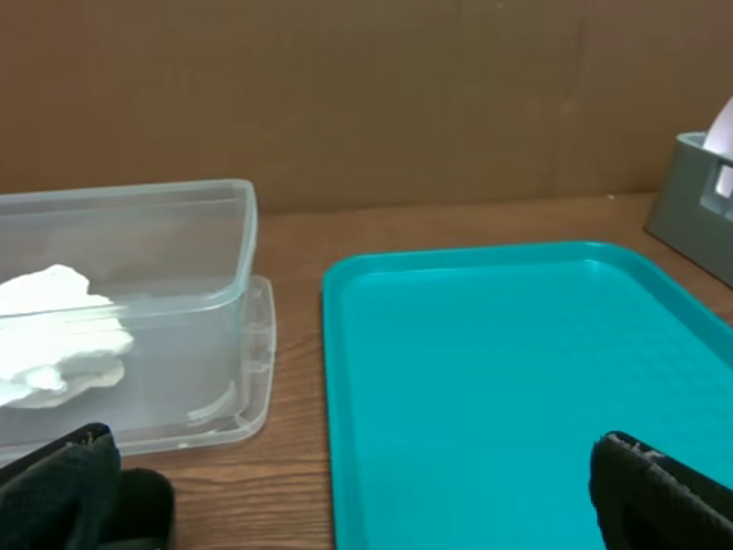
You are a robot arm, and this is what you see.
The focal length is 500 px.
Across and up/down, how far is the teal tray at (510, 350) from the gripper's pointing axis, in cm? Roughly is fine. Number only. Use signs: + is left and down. [-12, 14]
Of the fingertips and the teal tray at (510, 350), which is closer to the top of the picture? the teal tray at (510, 350)
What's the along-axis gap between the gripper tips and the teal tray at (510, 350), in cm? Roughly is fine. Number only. 24
